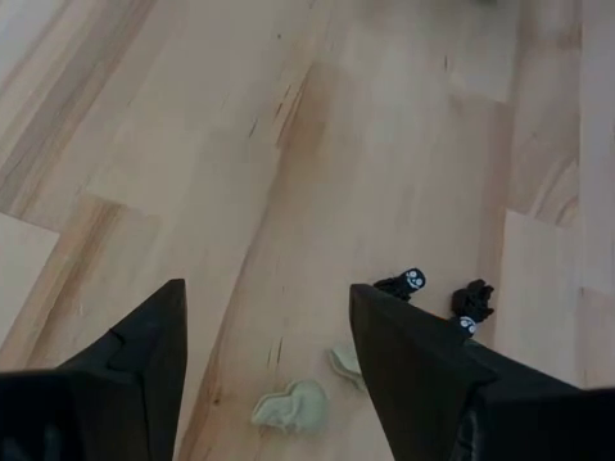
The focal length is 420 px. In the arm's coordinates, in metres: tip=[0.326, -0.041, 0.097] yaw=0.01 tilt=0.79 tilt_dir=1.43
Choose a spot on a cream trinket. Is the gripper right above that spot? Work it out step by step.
Cream trinket: at (292, 407)
Spot straight below the gripper: (245, 360)
Error right in the picture ~ 0.020 m
Error up in the picture ~ -0.021 m
Picture right, in the arm's axes = (cos(yaw), sin(yaw)) = (cos(0.01), sin(0.01)) = (1.000, 0.010)
Picture up, in the arm's axes = (-sin(yaw), cos(yaw)) = (-0.010, 1.000)
Move = error right * picture right + error up * picture up = 0.020 * (1.000, 0.010) + (-0.021) * (-0.010, 1.000) = (0.020, -0.021) m
Goal = tip + move = (0.326, -0.041) + (0.020, -0.021) = (0.346, -0.062) m
Distance to move = sqrt(0.020**2 + (-0.021)**2) = 0.029 m
Lined up (within 0.02 m)? 0.029 >= 0.02, so no
